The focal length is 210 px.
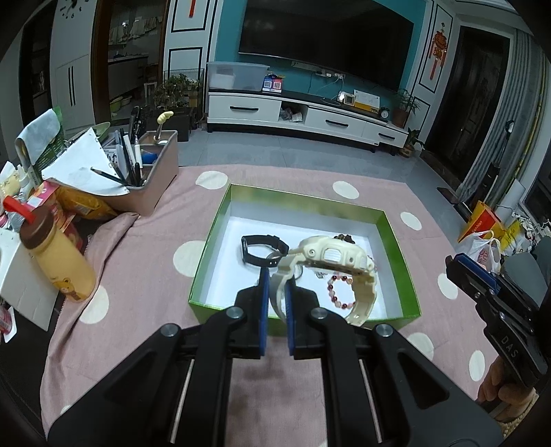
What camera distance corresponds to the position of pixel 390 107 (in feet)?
6.32

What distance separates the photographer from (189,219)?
0.36 meters

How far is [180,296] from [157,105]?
6.096ft

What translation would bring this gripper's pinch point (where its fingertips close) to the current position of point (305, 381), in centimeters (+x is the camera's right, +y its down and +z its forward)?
(3.7, 16.5, 6.8)

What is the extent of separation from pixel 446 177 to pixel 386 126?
1.14 metres

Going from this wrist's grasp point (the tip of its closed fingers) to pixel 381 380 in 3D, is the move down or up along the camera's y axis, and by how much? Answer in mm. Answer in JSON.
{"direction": "down", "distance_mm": 20}

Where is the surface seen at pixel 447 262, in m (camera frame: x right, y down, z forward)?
(0.148, 0.039, 0.134)

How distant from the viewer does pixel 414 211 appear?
512mm

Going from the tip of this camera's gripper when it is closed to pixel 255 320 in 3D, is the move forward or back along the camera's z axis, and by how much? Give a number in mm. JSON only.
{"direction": "back", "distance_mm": 52}

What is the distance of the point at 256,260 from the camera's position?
293 mm

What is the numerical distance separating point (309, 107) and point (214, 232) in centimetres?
172.0

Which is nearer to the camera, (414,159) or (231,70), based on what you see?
(231,70)

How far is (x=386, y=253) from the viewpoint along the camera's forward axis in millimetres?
318

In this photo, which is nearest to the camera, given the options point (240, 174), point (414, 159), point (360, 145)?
point (240, 174)

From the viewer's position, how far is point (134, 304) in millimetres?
227

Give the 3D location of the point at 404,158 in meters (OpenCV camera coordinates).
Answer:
(1.600, -0.736, 2.191)

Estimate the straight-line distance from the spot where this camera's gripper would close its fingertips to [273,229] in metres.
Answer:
0.24

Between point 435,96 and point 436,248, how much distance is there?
2689 millimetres

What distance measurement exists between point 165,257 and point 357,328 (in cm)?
30.0

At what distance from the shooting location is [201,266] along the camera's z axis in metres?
0.22

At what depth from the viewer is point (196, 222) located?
1.174 feet

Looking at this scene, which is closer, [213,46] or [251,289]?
[251,289]

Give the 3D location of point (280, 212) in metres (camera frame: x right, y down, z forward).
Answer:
(0.009, -0.010, 0.365)

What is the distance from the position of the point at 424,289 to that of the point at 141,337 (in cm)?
47.6

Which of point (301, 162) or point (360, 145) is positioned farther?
point (360, 145)

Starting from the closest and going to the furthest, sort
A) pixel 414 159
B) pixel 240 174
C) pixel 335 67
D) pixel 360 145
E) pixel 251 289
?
pixel 251 289 < pixel 240 174 < pixel 335 67 < pixel 360 145 < pixel 414 159

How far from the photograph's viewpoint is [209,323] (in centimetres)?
7.2
